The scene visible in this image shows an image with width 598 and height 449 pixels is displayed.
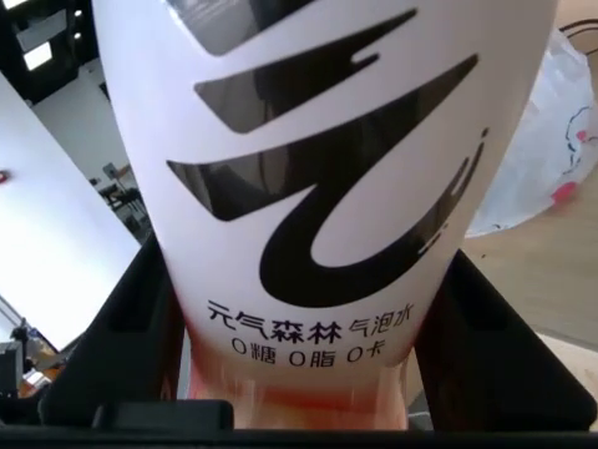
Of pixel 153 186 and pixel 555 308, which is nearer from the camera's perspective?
pixel 153 186

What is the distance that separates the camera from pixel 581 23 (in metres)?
0.583

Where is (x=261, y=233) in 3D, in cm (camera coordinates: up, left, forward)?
(-0.1, 0.6, 6.2)

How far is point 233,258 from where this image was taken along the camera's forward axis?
2.59 inches

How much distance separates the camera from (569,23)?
594mm

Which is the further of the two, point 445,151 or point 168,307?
point 168,307

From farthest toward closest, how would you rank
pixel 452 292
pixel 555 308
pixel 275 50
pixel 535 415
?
pixel 555 308
pixel 452 292
pixel 535 415
pixel 275 50

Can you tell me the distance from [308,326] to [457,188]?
0.034 m

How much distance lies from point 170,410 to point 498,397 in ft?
0.174

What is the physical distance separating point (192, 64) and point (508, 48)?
39 millimetres

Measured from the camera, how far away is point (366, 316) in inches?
2.93

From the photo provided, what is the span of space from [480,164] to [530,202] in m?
0.304

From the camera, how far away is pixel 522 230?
0.331m

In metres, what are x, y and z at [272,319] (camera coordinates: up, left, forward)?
(-0.017, 0.005, 0.073)

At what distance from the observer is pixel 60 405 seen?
6.1cm

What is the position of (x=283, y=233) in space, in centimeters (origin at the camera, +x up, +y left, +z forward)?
(-0.1, 0.2, 6.2)

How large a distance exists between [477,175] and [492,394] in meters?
0.036

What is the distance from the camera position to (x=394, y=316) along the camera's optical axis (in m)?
0.078

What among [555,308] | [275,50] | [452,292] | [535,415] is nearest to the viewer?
[275,50]

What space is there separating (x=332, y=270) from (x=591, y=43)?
66.2 centimetres

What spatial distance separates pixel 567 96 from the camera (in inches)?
13.95

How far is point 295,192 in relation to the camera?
0.057 m

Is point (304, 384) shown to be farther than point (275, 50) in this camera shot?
Yes
